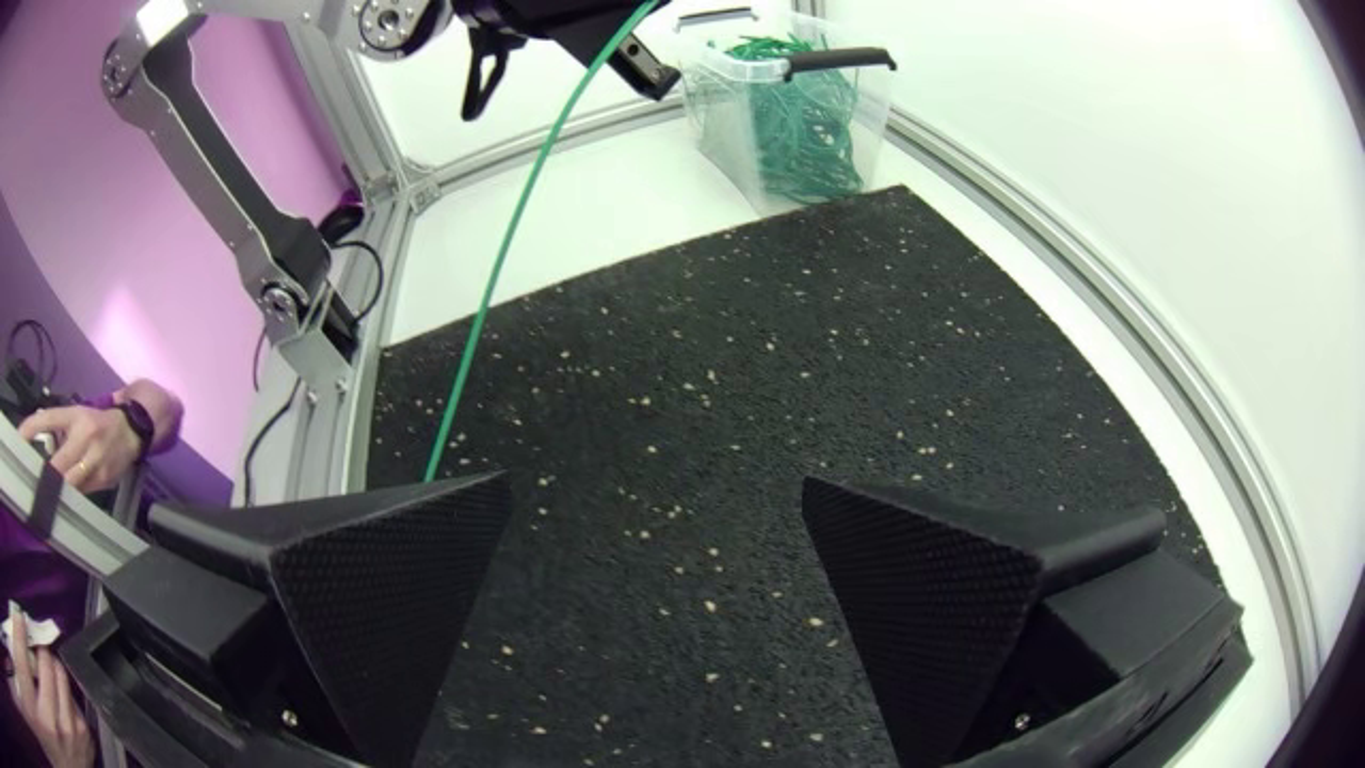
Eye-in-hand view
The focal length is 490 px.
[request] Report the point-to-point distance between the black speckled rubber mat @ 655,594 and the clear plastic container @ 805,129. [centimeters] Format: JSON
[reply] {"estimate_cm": 41}
